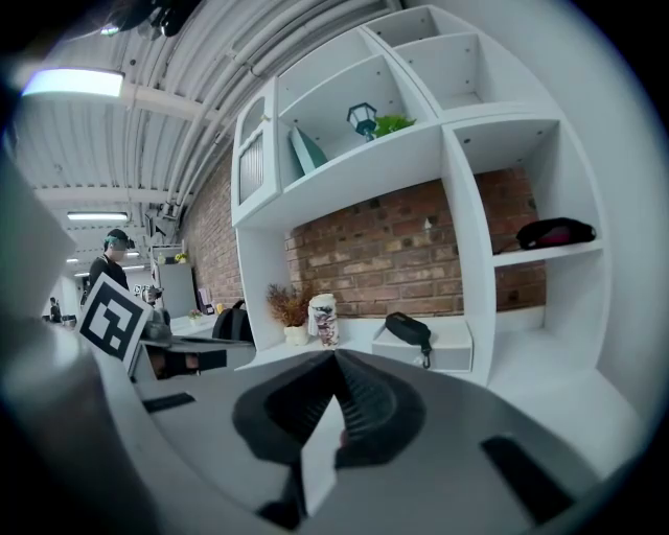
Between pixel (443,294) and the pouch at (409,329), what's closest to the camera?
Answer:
pouch at (409,329)
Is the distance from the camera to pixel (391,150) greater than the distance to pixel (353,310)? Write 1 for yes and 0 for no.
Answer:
0
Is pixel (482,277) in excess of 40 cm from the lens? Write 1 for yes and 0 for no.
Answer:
0
